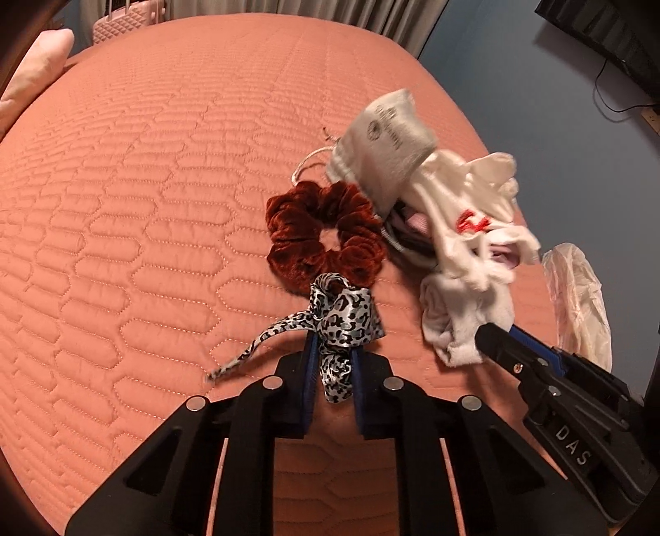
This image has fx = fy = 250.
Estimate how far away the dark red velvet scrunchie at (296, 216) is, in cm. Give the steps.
Actual size ~ 6.6 cm
Edges: (272, 240), (380, 229)
Size in pixels = sqrt((380 - 272)**2 + (240 - 229)**2) = 109 px
Depth = focal length * actual size / size in pixels = 250 * 6.6 / 109 = 15.1 cm
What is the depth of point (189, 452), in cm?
4.3
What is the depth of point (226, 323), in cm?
13.3
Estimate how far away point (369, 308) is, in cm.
11.4
